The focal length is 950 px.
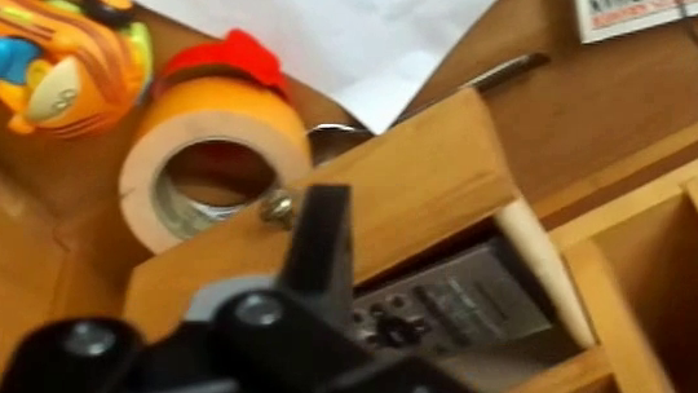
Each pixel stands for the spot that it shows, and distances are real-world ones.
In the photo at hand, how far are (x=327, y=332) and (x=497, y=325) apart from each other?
1.080 feet

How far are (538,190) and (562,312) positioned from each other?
10.01 inches

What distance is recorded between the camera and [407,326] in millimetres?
445

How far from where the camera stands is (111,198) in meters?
0.67

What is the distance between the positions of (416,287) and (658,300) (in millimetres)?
190

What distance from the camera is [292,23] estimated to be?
1.913ft

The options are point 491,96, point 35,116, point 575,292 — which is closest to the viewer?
point 575,292

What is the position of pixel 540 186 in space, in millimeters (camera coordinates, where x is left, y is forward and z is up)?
(-141, 689, 7)

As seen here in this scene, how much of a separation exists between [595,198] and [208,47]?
0.29 m

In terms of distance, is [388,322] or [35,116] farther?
[35,116]

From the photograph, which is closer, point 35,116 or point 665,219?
point 665,219

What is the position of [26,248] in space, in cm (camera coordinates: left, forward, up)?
(20.8, 64.2, -3.3)

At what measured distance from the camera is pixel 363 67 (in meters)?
0.62

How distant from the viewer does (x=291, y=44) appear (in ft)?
1.95

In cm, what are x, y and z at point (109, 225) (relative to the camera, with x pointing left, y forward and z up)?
(16.6, 68.3, -1.9)

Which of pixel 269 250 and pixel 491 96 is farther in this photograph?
pixel 491 96

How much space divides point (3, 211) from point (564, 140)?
0.38 metres

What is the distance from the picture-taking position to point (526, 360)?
0.46 m

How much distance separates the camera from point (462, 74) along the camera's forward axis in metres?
0.63

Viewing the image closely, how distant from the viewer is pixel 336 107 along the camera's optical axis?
642mm

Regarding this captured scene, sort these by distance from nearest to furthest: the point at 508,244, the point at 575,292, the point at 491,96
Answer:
the point at 508,244 < the point at 575,292 < the point at 491,96

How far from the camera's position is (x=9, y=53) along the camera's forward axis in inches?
21.53

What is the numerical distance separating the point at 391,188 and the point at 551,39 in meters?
0.25
